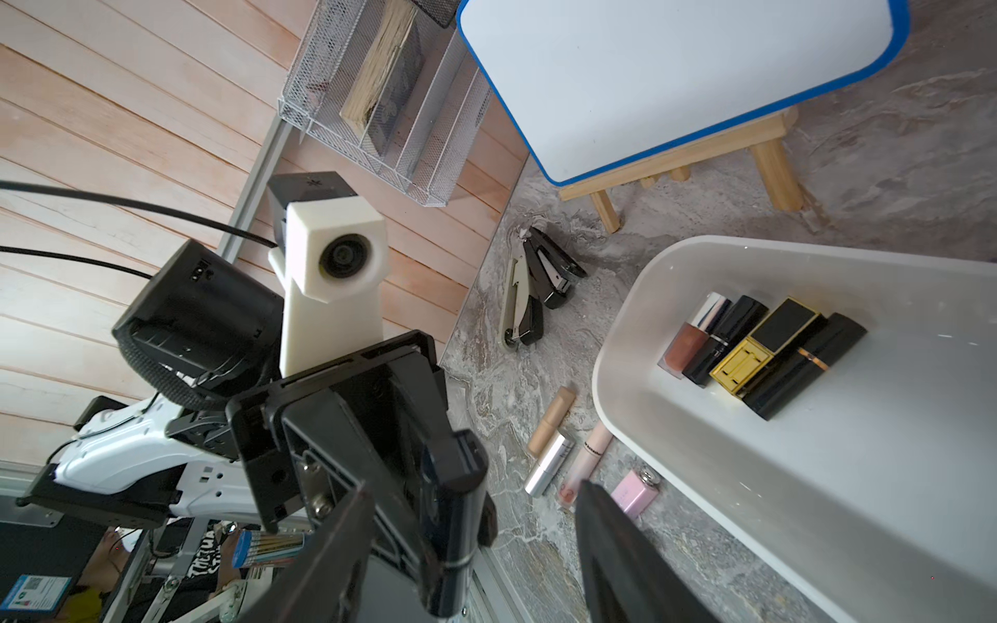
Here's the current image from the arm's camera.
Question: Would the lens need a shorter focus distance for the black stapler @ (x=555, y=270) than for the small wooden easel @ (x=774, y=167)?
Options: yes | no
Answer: no

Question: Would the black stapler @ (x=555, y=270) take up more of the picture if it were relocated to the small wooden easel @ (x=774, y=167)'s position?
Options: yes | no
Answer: yes

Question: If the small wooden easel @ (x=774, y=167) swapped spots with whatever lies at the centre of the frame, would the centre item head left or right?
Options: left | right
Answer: right

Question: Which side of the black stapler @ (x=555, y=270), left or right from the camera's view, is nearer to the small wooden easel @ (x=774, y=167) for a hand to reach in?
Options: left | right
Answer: right

